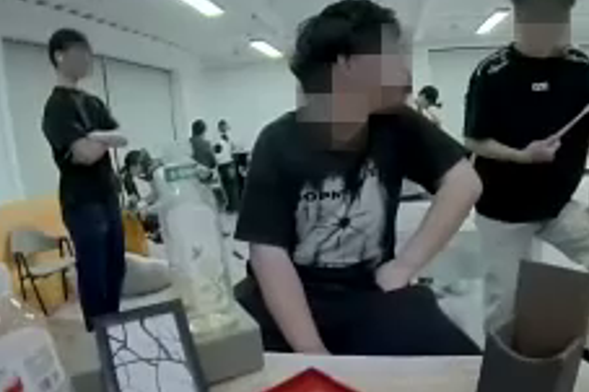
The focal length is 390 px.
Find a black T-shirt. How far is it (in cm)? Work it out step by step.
Location: (348, 208)
Edge pixels: (266, 131), (393, 222)
Apparent size = √((393 − 266)² + (222 − 131)²) = 156 px
Actual size ≈ 35.6 cm
Distance = focal length × actual size / apparent size = 390 × 35.6 / 156 = 89.0 cm
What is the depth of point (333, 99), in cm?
80.9
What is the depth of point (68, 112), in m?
1.568
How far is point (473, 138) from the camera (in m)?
1.326
